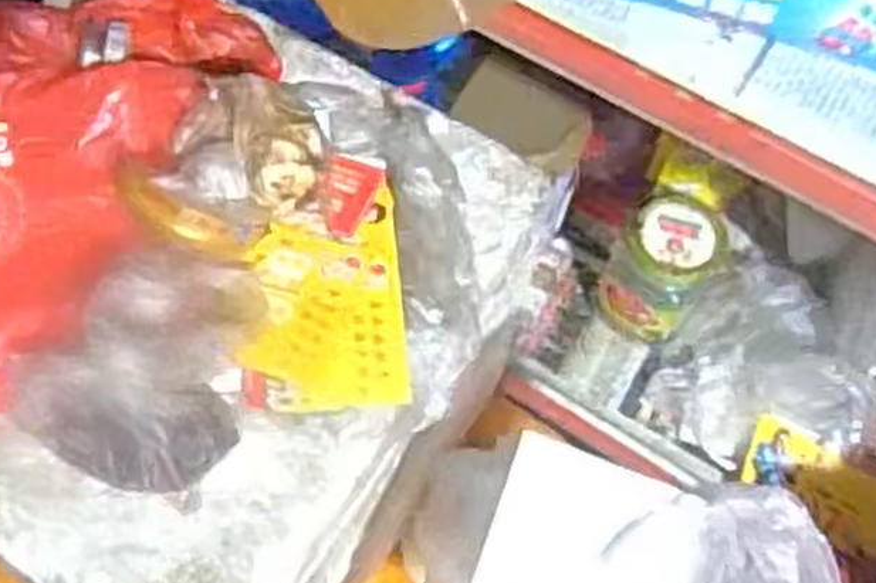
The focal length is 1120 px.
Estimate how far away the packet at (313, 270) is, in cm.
49.2
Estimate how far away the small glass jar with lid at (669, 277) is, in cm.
75.7
